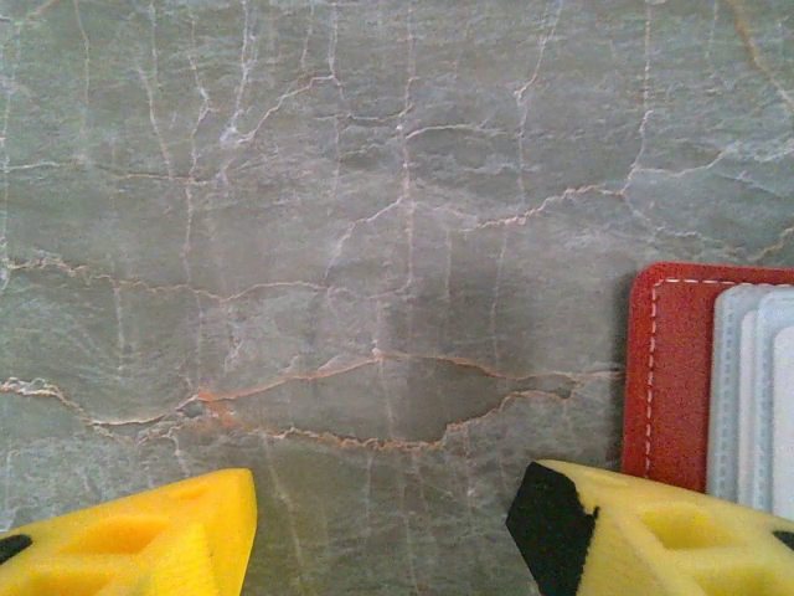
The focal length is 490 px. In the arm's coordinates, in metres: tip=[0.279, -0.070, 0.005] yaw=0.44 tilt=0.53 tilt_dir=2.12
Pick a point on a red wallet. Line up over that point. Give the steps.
Red wallet: at (674, 294)
Where the gripper would land: (397, 479)
Gap right in the image ~ 0.050 m
Gap up in the image ~ 0.034 m
Image right, in the arm's axes = (cos(yaw), sin(yaw)) = (cos(0.44), sin(0.44)) = (0.905, 0.426)
Image up, in the arm's axes = (-sin(yaw), cos(yaw)) = (-0.426, 0.905)
Move = gap right * image right + gap up * image up = 0.050 * (0.905, 0.426) + 0.034 * (-0.426, 0.905) = (0.031, 0.052) m
New position = tip + move = (0.279, -0.070) + (0.031, 0.052) = (0.310, -0.018) m
Distance to move = sqrt(0.031**2 + 0.052**2) = 0.061 m
Lined up already (within 0.02 m)? 0.061 >= 0.02, so no
